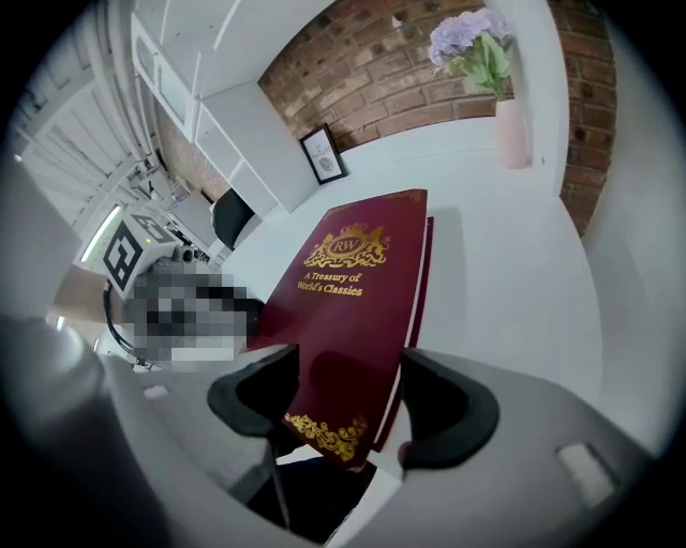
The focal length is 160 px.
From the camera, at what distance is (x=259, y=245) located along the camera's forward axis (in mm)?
514

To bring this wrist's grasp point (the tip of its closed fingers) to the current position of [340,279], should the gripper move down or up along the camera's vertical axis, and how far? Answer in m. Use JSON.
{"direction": "up", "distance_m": 0.046}

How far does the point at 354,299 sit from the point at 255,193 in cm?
82.7

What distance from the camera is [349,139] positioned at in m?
0.511

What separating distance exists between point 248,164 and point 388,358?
0.629 m

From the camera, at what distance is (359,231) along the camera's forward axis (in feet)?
0.487

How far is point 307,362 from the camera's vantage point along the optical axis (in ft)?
0.335

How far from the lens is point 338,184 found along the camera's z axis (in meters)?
0.533

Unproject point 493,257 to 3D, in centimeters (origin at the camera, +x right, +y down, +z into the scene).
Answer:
(16.4, -1.5, 14.6)

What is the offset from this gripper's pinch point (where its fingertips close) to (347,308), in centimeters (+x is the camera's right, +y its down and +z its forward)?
(0.8, -2.6, 0.6)

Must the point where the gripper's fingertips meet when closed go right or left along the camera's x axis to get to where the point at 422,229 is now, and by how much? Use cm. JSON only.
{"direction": "right", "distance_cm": 6.9}

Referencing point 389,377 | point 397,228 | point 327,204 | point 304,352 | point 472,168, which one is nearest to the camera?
point 389,377

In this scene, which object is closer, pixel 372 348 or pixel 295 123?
pixel 372 348

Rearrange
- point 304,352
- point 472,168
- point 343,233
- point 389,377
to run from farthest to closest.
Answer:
1. point 472,168
2. point 343,233
3. point 304,352
4. point 389,377

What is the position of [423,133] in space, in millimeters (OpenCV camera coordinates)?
(201, -361, 326)

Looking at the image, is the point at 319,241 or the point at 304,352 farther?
the point at 319,241

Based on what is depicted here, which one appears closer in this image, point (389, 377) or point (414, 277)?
point (389, 377)

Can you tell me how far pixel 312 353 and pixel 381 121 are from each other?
633 mm

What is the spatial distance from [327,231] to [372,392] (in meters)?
0.147

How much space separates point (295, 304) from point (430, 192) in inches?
11.63

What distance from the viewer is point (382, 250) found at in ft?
0.419

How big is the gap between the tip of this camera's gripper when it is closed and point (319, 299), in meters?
0.039

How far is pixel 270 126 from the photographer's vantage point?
43.6cm

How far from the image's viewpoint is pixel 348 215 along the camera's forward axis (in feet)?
0.561

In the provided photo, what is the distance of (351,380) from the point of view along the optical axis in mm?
87

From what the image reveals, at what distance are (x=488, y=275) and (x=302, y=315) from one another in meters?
0.187

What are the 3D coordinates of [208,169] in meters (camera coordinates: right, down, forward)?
(-1.431, -1.047, 1.212)
